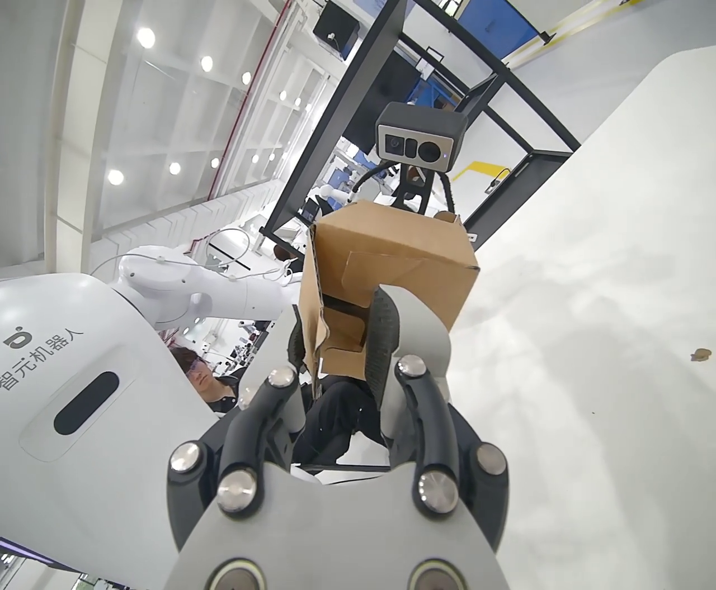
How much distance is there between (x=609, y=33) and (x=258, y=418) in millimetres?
3005

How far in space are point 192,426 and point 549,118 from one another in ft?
3.514

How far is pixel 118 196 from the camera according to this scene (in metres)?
3.478

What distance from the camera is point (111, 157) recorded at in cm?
308.6

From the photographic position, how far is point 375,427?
0.918m

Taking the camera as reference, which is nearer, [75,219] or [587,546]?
[587,546]

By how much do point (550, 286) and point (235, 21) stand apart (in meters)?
5.202

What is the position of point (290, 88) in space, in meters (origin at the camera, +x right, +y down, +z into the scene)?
(-1.084, -3.674, 4.757)

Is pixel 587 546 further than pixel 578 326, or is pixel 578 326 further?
pixel 578 326

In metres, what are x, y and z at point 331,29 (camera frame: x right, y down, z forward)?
(-0.202, -2.892, 2.821)

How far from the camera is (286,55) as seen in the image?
4.401 metres

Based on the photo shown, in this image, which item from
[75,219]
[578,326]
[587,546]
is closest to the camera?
[587,546]

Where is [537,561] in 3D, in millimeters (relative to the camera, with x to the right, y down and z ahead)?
(153, 220, 202)

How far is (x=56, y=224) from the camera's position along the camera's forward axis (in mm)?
2814

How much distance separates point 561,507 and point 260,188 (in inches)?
225.81

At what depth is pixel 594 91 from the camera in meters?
1.449

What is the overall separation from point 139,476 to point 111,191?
4.439 metres

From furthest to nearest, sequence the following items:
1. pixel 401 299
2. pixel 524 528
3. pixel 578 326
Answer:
pixel 578 326 > pixel 524 528 > pixel 401 299

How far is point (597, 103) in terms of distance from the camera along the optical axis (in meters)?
1.370

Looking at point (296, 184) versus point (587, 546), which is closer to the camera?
point (587, 546)

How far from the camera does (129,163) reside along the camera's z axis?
3374mm

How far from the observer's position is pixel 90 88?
2.291 metres

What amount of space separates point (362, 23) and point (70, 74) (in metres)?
2.935
